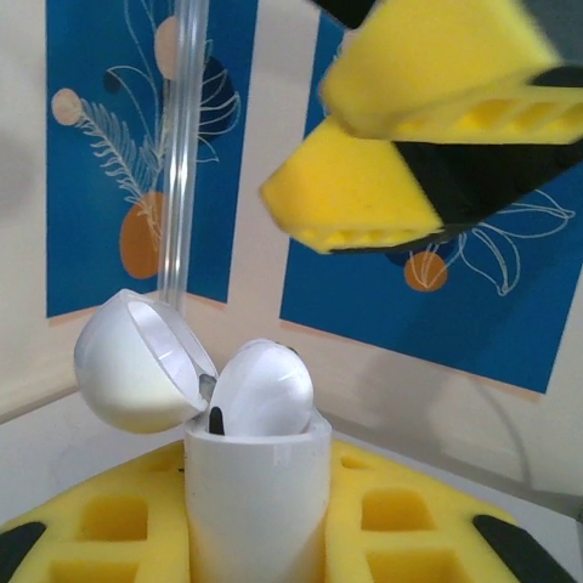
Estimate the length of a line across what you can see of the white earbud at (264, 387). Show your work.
Physical size ≈ 1.4 cm
Edge pixels: (215, 387), (312, 387)
Size in the image = 312 - 215 = 97 px
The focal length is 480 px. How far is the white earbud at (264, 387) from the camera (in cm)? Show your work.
Depth = focal length * physical size / size in the image = 480 * 1.4 / 97 = 6.9 cm
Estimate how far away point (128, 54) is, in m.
0.748
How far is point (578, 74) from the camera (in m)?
0.087
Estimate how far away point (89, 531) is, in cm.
6.6
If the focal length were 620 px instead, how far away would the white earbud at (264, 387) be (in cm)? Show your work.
Depth = focal length * physical size / size in the image = 620 * 1.4 / 97 = 8.9 cm
